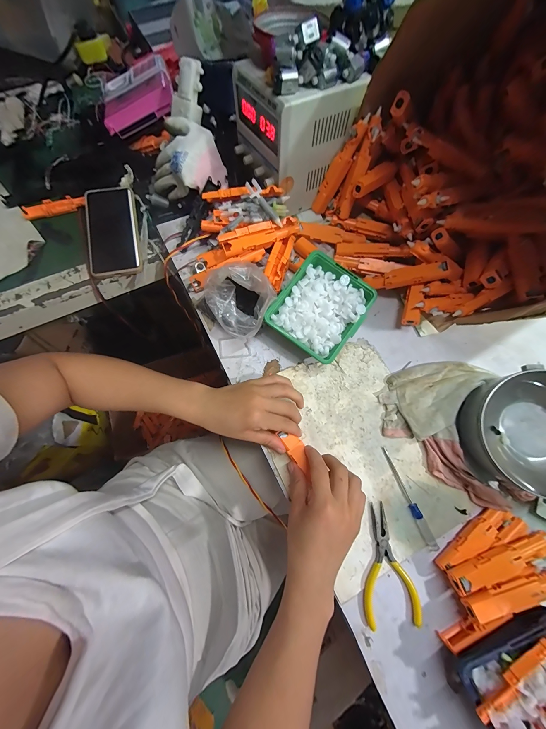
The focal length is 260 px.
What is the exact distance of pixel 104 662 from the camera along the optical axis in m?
0.175

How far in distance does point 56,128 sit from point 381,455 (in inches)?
32.53

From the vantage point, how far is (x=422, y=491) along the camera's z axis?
336mm

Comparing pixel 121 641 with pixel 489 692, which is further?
pixel 489 692

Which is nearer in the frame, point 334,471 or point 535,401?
point 334,471

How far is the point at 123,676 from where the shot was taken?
171 mm

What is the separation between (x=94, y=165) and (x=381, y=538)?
2.440 ft

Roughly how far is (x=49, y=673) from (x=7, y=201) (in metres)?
0.651

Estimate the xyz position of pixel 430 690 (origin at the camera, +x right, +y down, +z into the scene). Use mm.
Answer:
(172, 355, 279)

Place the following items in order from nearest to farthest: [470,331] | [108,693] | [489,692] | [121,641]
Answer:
1. [108,693]
2. [121,641]
3. [489,692]
4. [470,331]

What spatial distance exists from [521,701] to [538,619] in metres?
0.071

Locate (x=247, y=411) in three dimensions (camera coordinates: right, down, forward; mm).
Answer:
(-29, 54, 291)

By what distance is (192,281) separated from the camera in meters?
0.389

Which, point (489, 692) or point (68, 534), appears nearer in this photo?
point (68, 534)

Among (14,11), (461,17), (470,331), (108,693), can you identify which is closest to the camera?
(108,693)

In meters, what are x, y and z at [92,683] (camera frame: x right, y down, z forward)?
(-0.115, 0.203, 0.163)

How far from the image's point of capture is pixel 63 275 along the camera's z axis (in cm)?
40.7

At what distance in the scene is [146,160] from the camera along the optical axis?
1.560ft

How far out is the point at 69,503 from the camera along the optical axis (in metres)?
0.213

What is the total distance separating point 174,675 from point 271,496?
0.235 m

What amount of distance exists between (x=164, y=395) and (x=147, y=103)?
1.610 ft

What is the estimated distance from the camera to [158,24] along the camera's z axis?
52.8 centimetres

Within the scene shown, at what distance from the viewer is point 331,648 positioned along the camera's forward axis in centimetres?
65.7
